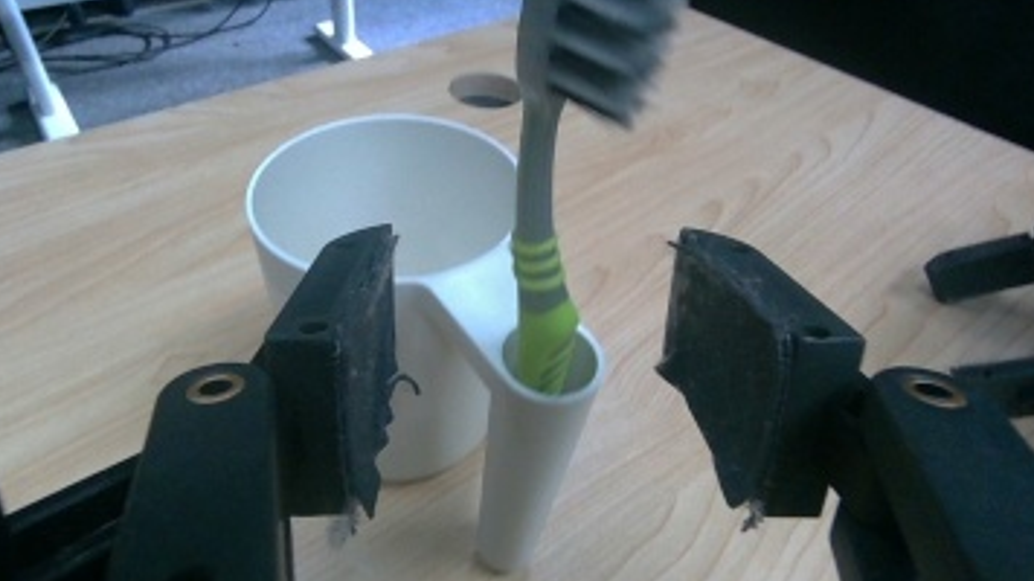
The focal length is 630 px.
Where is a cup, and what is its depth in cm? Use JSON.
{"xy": [410, 172], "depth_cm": 20.7}
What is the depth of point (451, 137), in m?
0.196
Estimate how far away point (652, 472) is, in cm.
22.0
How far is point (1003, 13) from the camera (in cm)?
100.9
